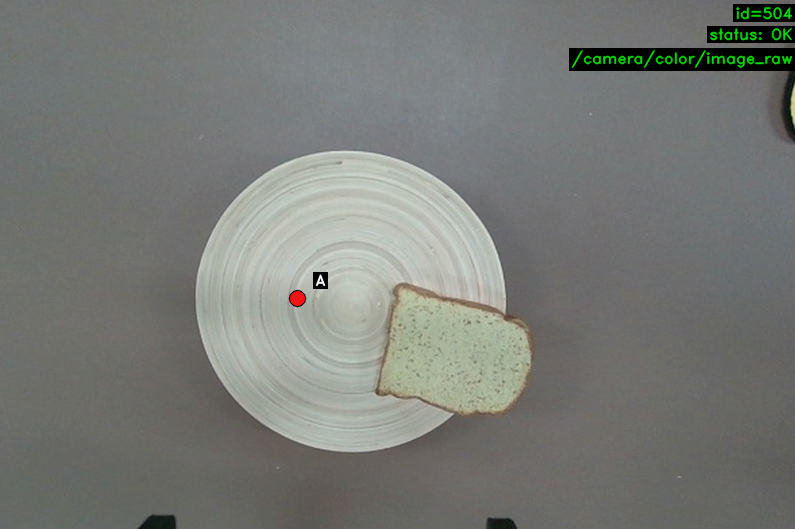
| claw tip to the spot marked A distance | 38.9 centimetres. |
